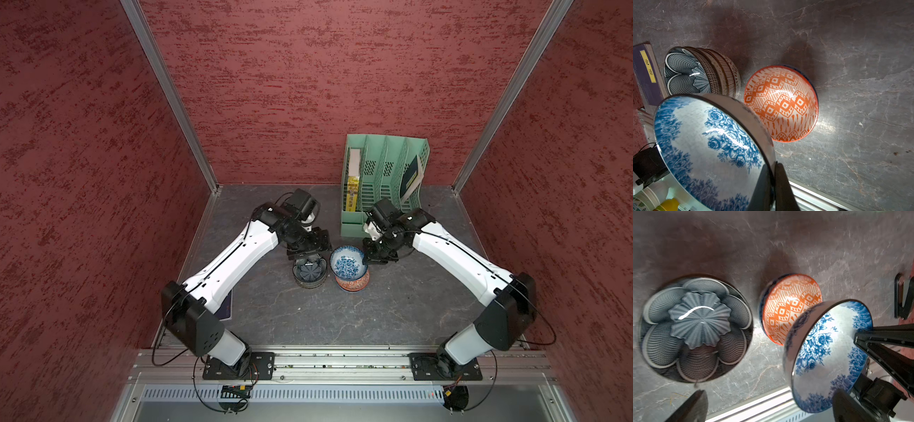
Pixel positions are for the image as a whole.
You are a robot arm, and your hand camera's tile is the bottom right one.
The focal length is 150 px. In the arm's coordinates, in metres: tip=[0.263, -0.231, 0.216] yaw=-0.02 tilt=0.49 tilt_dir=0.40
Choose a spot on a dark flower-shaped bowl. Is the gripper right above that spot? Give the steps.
Dark flower-shaped bowl: at (697, 325)
Spot straight below the gripper: (726, 324)
Offset right in the picture ≈ -0.036 m
Offset up in the picture ≈ 0.000 m
Picture right, in the arm's axes = (cos(yaw), sin(yaw)) = (cos(-0.02), sin(-0.02)) = (1.000, -0.020)
Picture up, in the arm's axes = (-sin(yaw), cos(yaw)) = (0.020, 1.000)
Move = offset right · picture right + offset up · picture up = -0.036 · (1.000, -0.020) + 0.000 · (0.020, 1.000) = (-0.036, 0.001) m
Target = tip + move = (0.263, -0.231) + (-0.036, 0.001) = (0.227, -0.230) m
Length of the move = √((-0.036)² + 0.001²) = 0.036 m
Lined up (within 0.02 m)? 0.036 ≥ 0.02, so no
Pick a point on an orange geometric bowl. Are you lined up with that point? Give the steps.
Orange geometric bowl: at (786, 307)
Spot straight below the gripper: (726, 324)
Offset right in the picture ≈ 0.126 m
Offset up in the picture ≈ -0.003 m
Picture right, in the arm's axes = (cos(yaw), sin(yaw)) = (cos(-0.02), sin(-0.02)) = (1.000, -0.020)
Picture up, in the arm's axes = (-sin(yaw), cos(yaw)) = (0.020, 1.000)
Move = offset right · picture right + offset up · picture up = 0.126 · (1.000, -0.020) + (-0.003) · (0.020, 1.000) = (0.126, -0.006) m
Target = tip + move = (0.263, -0.231) + (0.126, -0.006) = (0.389, -0.237) m
Length of the move = √(0.126² + (-0.006)²) = 0.126 m
Lined up (within 0.02 m)? 0.126 ≥ 0.02, so no
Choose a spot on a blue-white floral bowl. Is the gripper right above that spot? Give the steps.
Blue-white floral bowl: at (826, 354)
Spot straight below the gripper: (726, 324)
Offset right in the picture ≈ 0.113 m
Offset up in the picture ≈ -0.033 m
Picture right, in the arm's axes = (cos(yaw), sin(yaw)) = (cos(-0.02), sin(-0.02)) = (1.000, -0.020)
Picture up, in the arm's axes = (-sin(yaw), cos(yaw)) = (0.020, 1.000)
Move = offset right · picture right + offset up · picture up = 0.113 · (1.000, -0.020) + (-0.033) · (0.020, 1.000) = (0.112, -0.035) m
Target = tip + move = (0.263, -0.231) + (0.112, -0.035) = (0.375, -0.266) m
Length of the move = √(0.112² + (-0.035)²) = 0.117 m
Lined up (within 0.02 m)? 0.117 ≥ 0.02, so no
